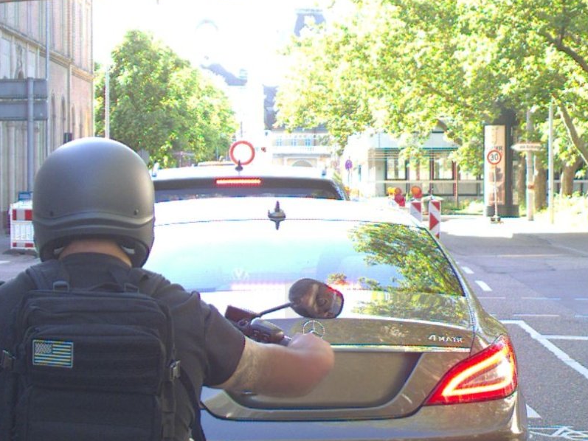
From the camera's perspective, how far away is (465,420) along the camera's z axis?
918cm

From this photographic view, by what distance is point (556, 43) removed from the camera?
73.9 meters

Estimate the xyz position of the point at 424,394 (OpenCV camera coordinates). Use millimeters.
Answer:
(466, 614, 9008)

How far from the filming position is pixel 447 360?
30.9 feet

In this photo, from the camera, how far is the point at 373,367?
9.06 metres

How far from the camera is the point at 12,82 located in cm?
6482

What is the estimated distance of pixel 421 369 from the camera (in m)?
9.23

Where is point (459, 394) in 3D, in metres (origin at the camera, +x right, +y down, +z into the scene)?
(0.58, 0.61, 8.88)

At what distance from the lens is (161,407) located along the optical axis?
16.0 feet

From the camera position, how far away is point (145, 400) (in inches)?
190

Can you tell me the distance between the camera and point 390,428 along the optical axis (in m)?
9.14

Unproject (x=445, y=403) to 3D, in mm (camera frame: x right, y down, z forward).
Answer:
(556, 664, 9237)
